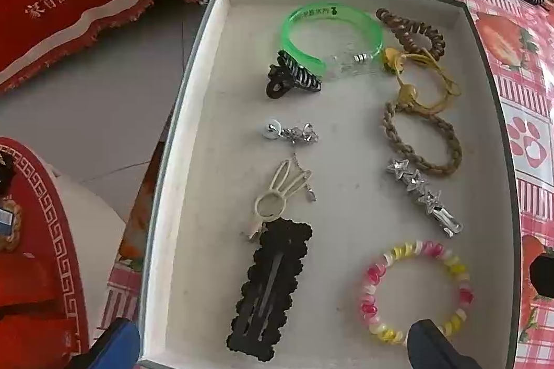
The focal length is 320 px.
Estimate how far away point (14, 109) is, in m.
0.887
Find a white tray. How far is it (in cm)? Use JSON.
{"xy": [217, 164], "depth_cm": 20.0}
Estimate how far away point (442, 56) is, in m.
0.205
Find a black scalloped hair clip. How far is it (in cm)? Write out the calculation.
Location: (275, 268)
Edge pixels: (249, 354), (289, 220)
Apparent size = sqrt((289 - 249)^2 + (354 - 220)^2) = 140 px
True size: about 7.8 cm
Depth = focal length * true size / apparent size = 320 * 7.8 / 140 = 17.8 cm
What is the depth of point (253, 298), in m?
0.177
